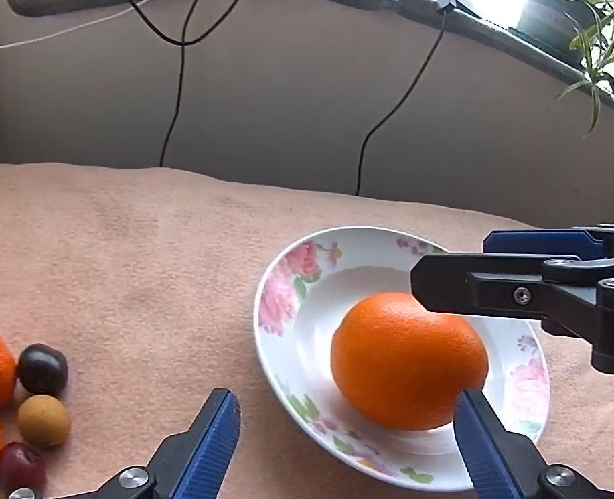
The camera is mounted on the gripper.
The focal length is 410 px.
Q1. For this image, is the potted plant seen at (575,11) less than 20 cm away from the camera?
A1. no

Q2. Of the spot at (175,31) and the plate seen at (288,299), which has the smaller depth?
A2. plate seen at (288,299)

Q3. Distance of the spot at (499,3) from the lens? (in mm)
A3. 1033

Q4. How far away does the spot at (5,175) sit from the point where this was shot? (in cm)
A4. 27.5

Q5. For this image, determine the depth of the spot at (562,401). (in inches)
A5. 9.2

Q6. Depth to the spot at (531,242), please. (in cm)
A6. 17.3

